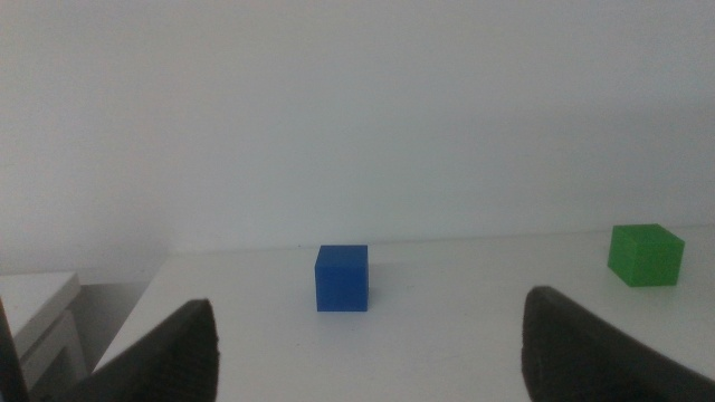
**Lateral offset direction of the blue cube near (341,264) relative to the TCP: left or right? Tell me briefly.**
left

**Estimate how much forward motion is left before the fingertips come level with the blue cube near (341,264). Roughly is fine. Tell me briefly.**
347 millimetres along the approach axis.

